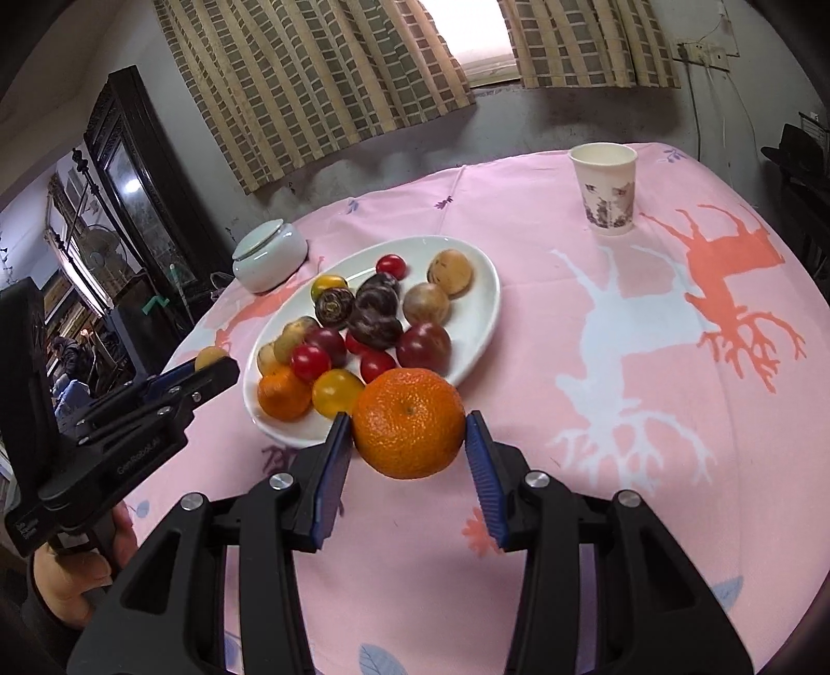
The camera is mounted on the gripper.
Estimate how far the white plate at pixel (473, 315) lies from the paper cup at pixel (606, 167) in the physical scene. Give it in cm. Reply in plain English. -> The distance separating the paper cup at pixel (606, 167) and the white plate at pixel (473, 315) is roughly 18.6 cm.
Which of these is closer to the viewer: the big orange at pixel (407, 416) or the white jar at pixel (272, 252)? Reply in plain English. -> Looking at the big orange at pixel (407, 416) and the white jar at pixel (272, 252), the camera sits closer to the big orange.
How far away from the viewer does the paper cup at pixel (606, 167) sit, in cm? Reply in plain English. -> The camera sees the paper cup at pixel (606, 167) at a depth of 21.4 cm.
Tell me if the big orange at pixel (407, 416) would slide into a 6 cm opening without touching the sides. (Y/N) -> Y
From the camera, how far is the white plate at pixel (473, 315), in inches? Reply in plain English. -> In this image, the depth of the white plate at pixel (473, 315) is roughly 10.3 in.
